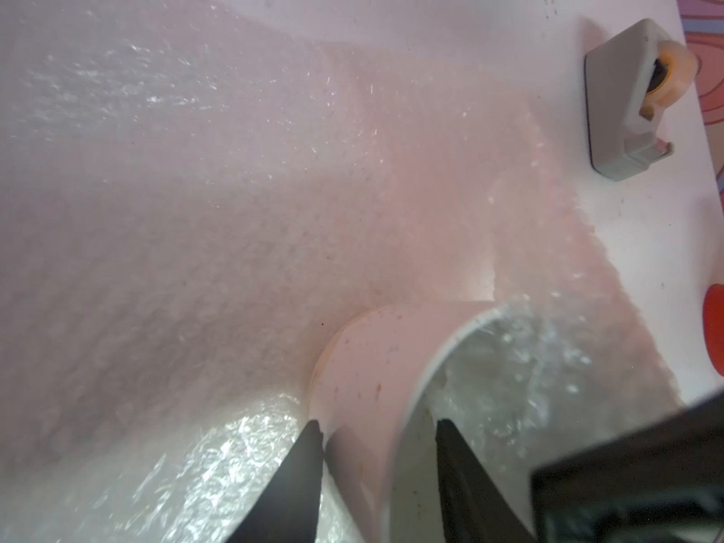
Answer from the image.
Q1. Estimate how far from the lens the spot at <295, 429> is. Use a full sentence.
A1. From the lens, the spot at <295, 429> is about 147 mm away.

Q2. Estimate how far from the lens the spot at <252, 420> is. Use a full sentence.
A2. From the lens, the spot at <252, 420> is about 140 mm away.

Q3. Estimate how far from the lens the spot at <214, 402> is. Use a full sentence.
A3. From the lens, the spot at <214, 402> is about 135 mm away.

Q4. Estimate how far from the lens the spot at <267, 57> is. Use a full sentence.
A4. From the lens, the spot at <267, 57> is about 156 mm away.

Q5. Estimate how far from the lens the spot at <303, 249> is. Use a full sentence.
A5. From the lens, the spot at <303, 249> is about 155 mm away.

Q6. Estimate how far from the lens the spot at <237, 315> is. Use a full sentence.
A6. From the lens, the spot at <237, 315> is about 141 mm away.

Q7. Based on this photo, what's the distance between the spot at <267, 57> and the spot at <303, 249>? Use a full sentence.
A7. The direct distance between the spot at <267, 57> and the spot at <303, 249> works out to 94 mm.

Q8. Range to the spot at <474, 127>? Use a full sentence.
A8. The estimated depth of the spot at <474, 127> from the camera is 210 mm.

